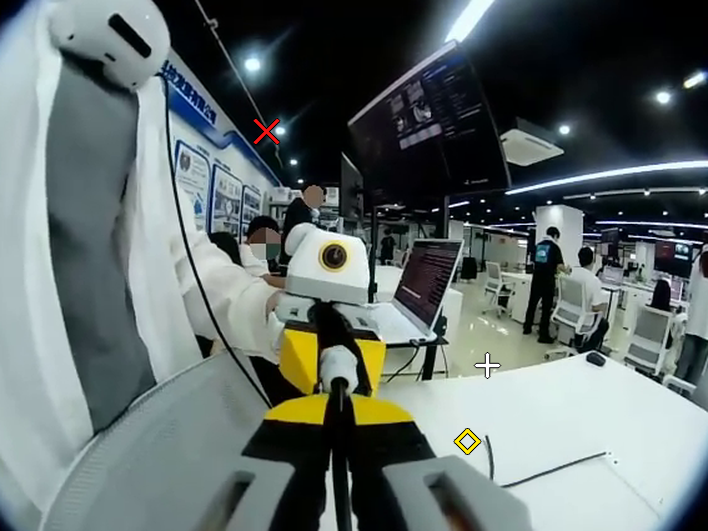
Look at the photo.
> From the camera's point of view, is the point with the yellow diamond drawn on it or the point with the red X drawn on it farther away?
the point with the red X drawn on it
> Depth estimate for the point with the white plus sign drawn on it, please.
approximately 7.4 feet
